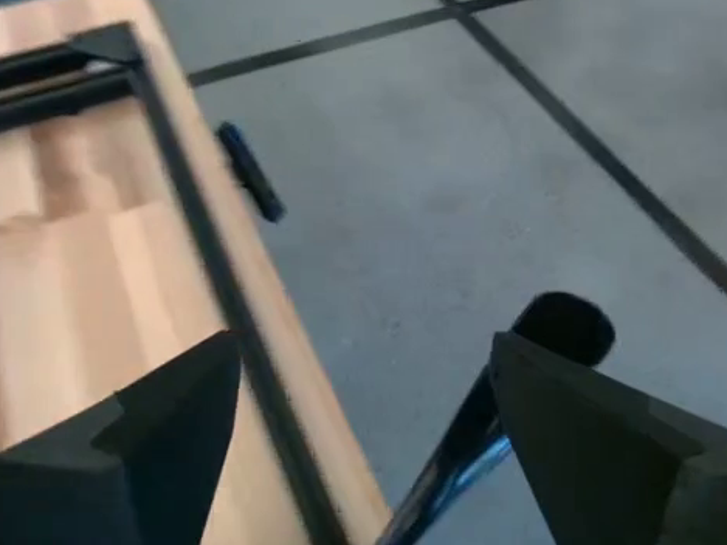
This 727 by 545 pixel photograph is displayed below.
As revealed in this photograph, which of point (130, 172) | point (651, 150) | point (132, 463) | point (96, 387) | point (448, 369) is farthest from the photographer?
point (651, 150)

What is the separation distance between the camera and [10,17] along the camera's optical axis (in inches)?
18.80

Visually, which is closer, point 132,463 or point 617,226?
point 132,463

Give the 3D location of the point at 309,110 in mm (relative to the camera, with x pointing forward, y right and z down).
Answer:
(1453, -160, -471)

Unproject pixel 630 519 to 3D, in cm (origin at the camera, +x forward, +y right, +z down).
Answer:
(7.1, 3.6, 3.3)

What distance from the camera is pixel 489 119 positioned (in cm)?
148.2

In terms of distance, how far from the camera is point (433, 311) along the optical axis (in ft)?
3.794

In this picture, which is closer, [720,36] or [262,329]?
[262,329]

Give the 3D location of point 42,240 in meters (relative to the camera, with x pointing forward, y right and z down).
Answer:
(0.350, -0.235, -0.023)

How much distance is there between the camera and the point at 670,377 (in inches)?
44.39

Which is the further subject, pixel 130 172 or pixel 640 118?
pixel 640 118

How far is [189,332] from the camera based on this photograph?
32.4 centimetres

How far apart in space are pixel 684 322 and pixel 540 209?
409 mm

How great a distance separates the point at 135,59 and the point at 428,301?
86.0 centimetres

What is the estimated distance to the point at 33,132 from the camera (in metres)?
0.403

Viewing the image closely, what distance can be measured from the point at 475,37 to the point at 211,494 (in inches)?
72.03

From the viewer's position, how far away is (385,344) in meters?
1.108

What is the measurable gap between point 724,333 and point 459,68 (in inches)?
39.78

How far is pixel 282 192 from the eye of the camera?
1292mm

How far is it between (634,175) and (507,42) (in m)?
0.618

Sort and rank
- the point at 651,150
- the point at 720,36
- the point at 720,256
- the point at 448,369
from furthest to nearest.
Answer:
the point at 720,36, the point at 651,150, the point at 720,256, the point at 448,369

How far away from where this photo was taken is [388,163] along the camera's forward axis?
4.496 ft

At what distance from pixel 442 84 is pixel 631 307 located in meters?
0.828
